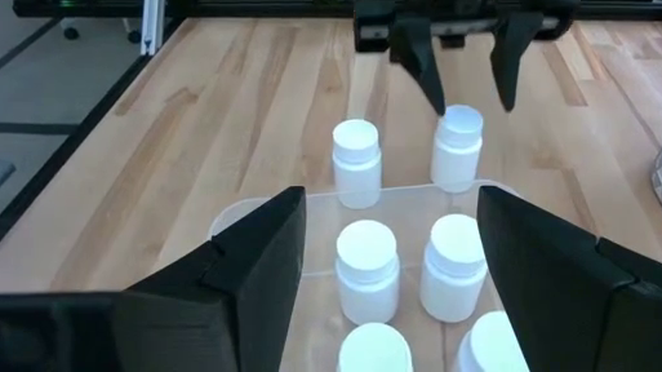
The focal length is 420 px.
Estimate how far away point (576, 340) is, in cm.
7.0
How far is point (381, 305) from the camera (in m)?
0.265
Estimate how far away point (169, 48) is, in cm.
57.8
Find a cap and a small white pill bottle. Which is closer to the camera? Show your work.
Cap: pixel (373, 351), depth ≈ 20.7 cm
Small white pill bottle: pixel (356, 151), depth ≈ 32.3 cm
Depths: 20.7 < 32.3
Closer: cap
